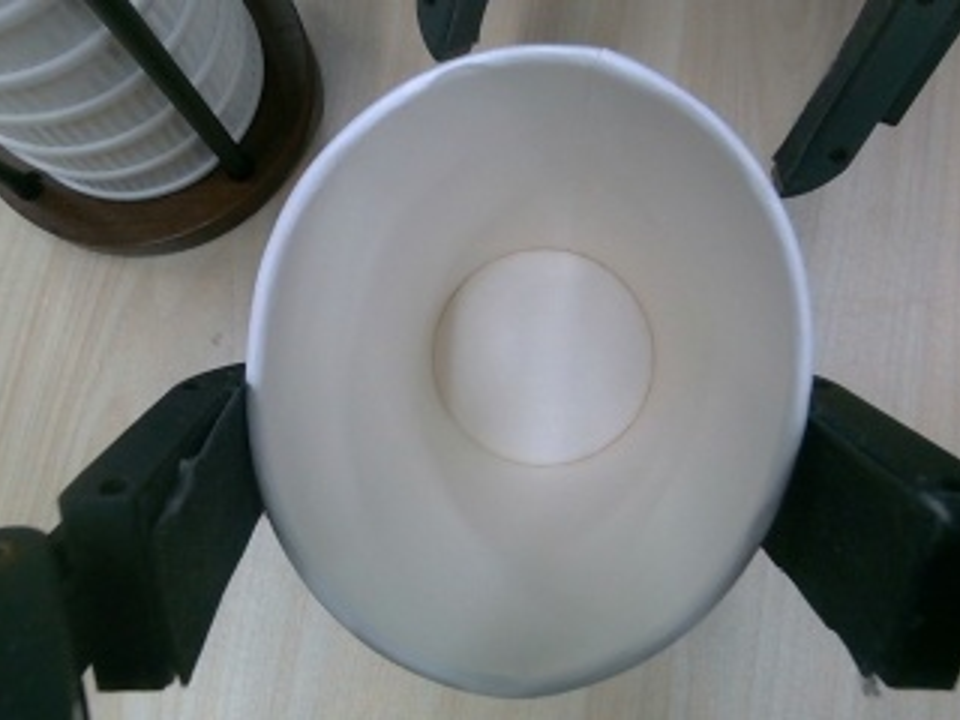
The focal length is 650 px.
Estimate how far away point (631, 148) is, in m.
0.088
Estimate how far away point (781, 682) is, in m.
0.180
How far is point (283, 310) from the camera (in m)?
0.086
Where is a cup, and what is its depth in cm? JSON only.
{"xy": [535, 361], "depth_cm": 12.9}
